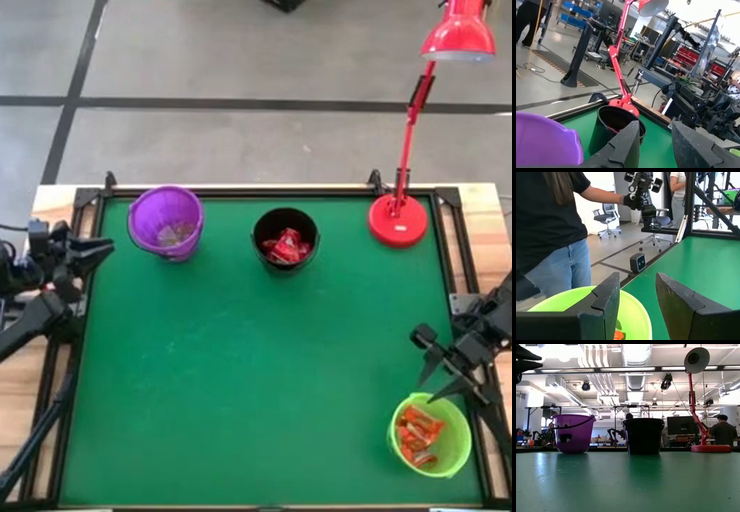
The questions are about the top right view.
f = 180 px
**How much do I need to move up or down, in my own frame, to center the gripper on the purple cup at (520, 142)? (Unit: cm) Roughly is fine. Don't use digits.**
Down by twelve centimetres.

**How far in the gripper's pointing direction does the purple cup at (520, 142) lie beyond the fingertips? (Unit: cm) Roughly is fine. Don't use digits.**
Sixteen centimetres.

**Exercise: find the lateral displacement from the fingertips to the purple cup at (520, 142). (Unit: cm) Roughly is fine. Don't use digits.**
Left by twenty-two centimetres.

